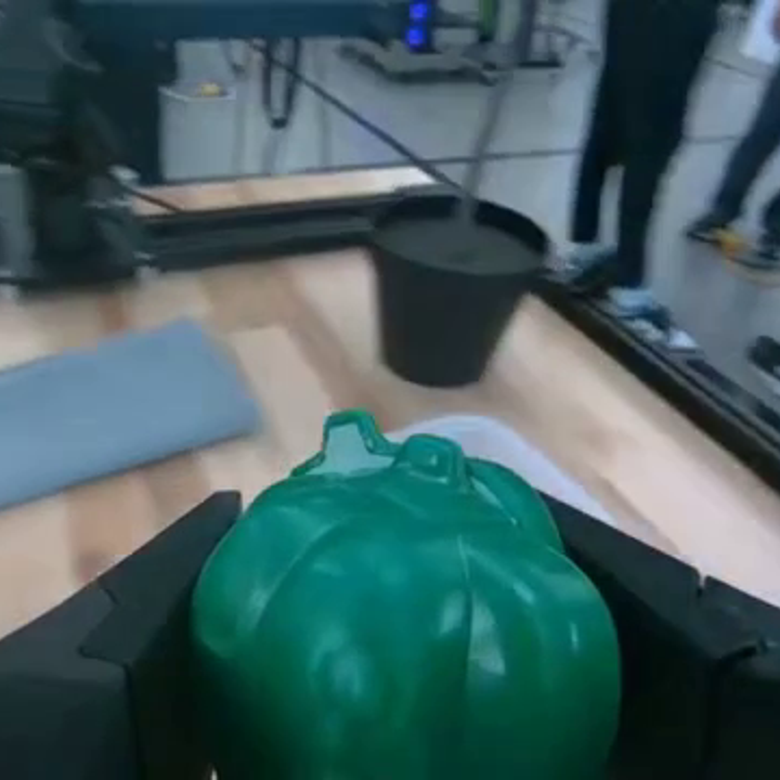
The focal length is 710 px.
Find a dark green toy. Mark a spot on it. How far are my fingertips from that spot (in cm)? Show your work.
Where the fingertips would meet: at (376, 513), depth ≈ 10.9 cm
Dark green toy: at (408, 646), depth ≈ 6.2 cm
Ahead = object depth - fingertip depth = 6.2 - 10.9 = -4.7 cm
Right of the fingertips ≈ -0.2 cm
Down from the fingertips ≈ 0.4 cm
Straight-line distance = √(ahead² + right² + down²) = √((-4.7)² + (-0.2)² + 0.4²) = 4.7 cm
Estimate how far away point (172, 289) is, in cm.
56.6
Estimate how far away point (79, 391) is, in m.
0.429
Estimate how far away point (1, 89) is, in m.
0.463
